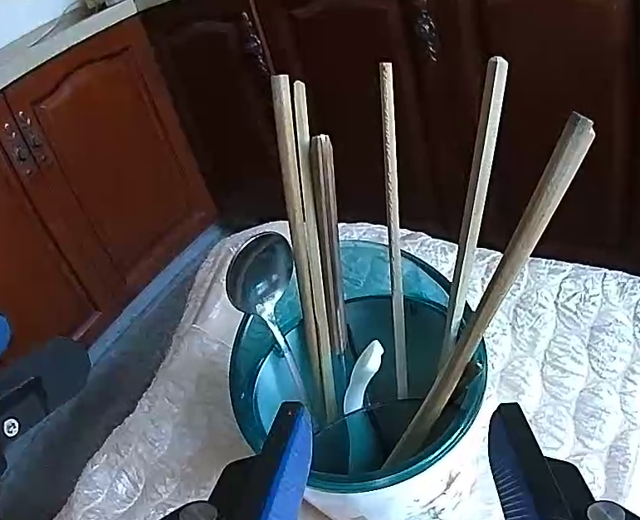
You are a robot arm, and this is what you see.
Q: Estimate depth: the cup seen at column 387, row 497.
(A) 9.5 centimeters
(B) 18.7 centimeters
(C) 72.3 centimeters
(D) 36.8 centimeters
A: (B) 18.7 centimeters
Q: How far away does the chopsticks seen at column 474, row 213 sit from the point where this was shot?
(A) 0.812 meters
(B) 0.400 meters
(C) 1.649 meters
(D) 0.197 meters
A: (D) 0.197 meters
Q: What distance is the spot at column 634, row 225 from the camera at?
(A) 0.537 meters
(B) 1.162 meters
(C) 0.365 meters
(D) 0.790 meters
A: (D) 0.790 meters
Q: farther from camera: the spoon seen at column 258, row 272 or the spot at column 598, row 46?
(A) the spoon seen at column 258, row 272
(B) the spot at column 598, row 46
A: (B) the spot at column 598, row 46
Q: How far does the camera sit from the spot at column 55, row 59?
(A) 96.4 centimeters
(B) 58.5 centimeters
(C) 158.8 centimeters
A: (A) 96.4 centimeters
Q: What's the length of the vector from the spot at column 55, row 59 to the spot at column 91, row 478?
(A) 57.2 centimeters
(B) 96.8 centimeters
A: (B) 96.8 centimeters
